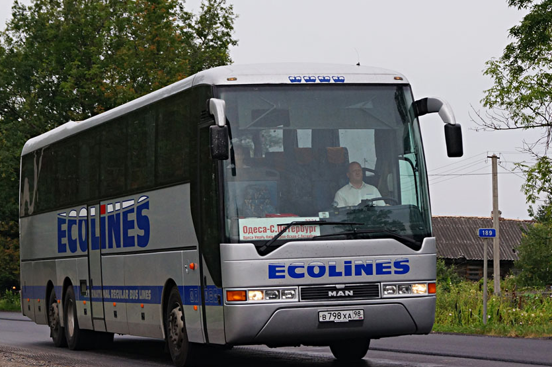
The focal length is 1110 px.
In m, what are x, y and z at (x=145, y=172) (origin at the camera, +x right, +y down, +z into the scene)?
(-1.82, -0.16, 15.48)

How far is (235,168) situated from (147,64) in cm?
3355

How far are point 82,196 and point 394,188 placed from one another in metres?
6.90

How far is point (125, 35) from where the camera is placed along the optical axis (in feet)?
164

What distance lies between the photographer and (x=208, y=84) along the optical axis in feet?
44.1

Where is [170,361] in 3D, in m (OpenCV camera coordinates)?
(-1.54, 2.59, 16.13)

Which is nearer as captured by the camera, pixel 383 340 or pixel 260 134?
pixel 260 134

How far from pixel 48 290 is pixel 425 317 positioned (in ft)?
31.7

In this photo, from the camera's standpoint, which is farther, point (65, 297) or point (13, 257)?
point (13, 257)

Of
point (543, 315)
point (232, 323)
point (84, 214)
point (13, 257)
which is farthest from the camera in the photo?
point (13, 257)

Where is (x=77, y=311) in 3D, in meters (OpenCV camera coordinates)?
(-3.42, 2.20, 19.01)

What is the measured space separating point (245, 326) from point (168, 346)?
262cm

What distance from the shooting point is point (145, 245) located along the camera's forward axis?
15509 millimetres

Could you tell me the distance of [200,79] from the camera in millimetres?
13703

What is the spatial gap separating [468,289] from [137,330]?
1360 centimetres

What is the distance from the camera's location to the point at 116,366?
50.9ft

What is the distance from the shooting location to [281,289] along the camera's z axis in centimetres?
1270

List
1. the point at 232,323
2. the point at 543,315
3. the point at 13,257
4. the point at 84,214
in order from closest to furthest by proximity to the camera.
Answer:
the point at 232,323
the point at 84,214
the point at 543,315
the point at 13,257

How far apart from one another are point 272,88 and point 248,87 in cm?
30

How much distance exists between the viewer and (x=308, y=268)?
12785 millimetres

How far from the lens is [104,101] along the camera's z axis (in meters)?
48.3

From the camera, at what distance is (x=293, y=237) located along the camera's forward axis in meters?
12.8

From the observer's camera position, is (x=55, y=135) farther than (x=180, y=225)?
Yes
